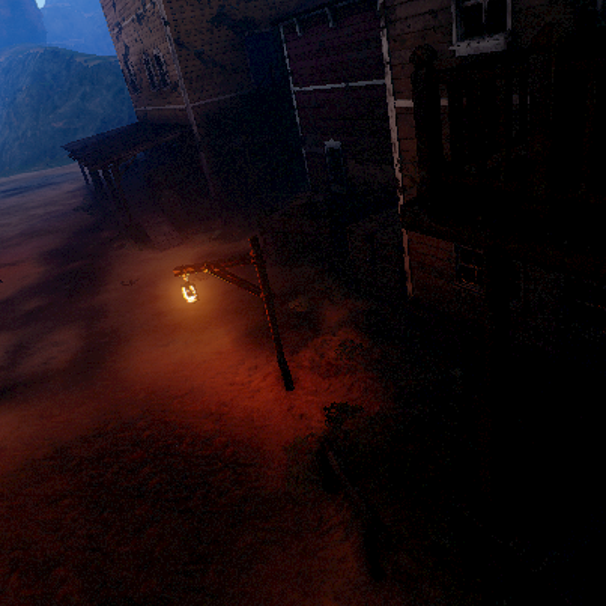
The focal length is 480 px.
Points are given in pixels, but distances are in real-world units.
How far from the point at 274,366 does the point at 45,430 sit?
201 inches

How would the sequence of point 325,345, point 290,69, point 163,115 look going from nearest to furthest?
point 325,345, point 290,69, point 163,115

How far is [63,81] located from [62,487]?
6605 centimetres

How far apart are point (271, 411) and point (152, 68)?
19.1m

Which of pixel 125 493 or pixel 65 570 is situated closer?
pixel 65 570

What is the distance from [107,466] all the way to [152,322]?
558 centimetres

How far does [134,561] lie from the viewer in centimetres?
716

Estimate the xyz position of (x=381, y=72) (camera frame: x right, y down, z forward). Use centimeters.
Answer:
(202, -600, 1237)

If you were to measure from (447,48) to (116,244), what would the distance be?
17.8 metres

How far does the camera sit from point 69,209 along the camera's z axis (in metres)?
30.4

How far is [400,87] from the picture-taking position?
8004 millimetres

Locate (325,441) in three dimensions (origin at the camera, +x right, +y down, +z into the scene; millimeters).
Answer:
(330, 2063, 7298)

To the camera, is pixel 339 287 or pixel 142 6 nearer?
pixel 339 287

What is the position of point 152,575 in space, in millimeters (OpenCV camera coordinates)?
(-2142, 3852, 6920)

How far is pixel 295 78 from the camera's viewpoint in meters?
15.9

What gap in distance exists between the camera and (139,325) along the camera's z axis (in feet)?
45.7

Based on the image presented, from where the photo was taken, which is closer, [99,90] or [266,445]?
[266,445]

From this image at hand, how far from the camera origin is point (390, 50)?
7.86 metres

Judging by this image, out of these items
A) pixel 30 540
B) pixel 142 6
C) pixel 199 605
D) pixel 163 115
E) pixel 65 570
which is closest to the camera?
pixel 199 605

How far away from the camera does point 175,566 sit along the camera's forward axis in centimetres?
697

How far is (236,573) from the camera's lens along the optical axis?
6.71m

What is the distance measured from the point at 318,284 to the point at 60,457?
25.1 ft

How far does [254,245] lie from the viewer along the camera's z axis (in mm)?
8477
